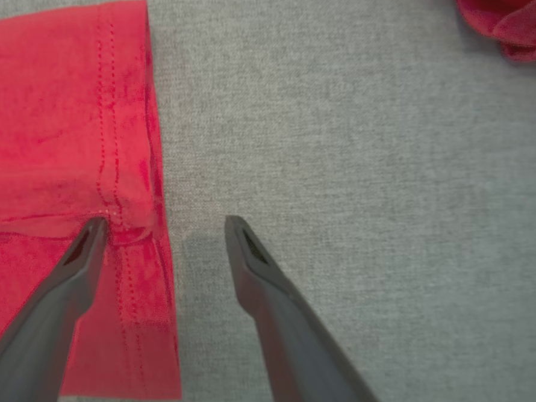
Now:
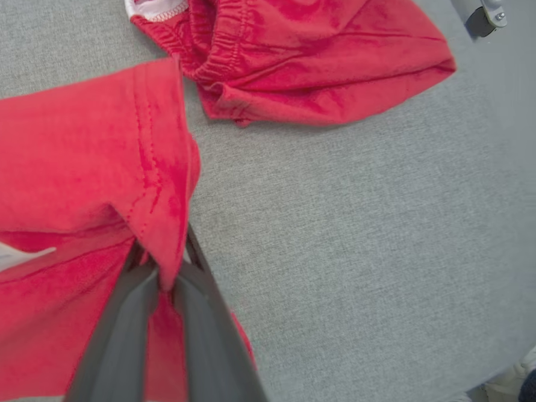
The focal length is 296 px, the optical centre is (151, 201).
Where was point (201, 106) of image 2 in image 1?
[457, 23]
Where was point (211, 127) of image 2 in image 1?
[469, 57]
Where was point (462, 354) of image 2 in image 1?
out of view
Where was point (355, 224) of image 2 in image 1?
out of view
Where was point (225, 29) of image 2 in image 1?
out of view
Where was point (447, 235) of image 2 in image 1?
out of view
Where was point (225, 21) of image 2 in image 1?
out of view
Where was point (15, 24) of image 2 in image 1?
out of view
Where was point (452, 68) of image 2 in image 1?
out of view
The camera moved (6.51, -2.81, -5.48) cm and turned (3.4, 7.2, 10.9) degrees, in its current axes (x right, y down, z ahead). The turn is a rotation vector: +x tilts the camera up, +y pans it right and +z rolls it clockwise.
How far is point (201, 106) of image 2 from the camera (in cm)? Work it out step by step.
Same point in image 1: (457, 23)
Lens distortion: too large to triangulate
Depth ≈ 18.9 cm
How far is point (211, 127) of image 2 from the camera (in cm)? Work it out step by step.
Same point in image 1: (469, 57)
Lens distortion: too large to triangulate
Depth ≈ 18.7 cm
